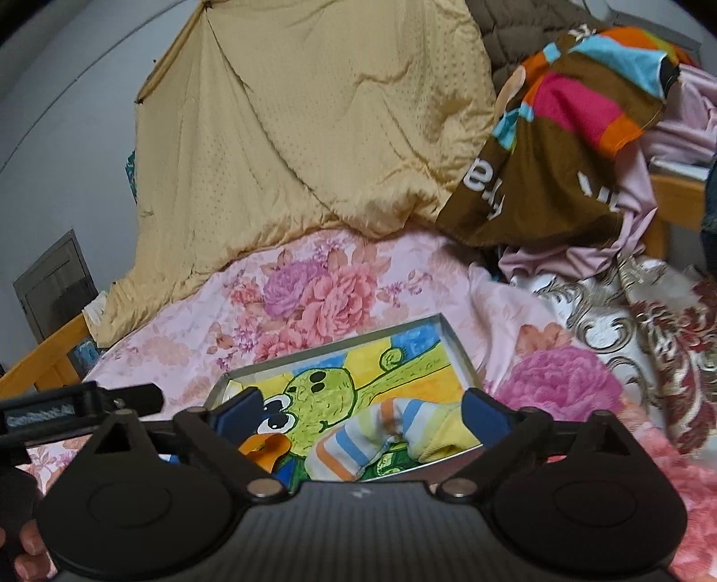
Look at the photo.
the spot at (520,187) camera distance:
413 mm
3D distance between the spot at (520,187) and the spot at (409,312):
260 mm
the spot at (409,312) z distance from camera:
527 mm
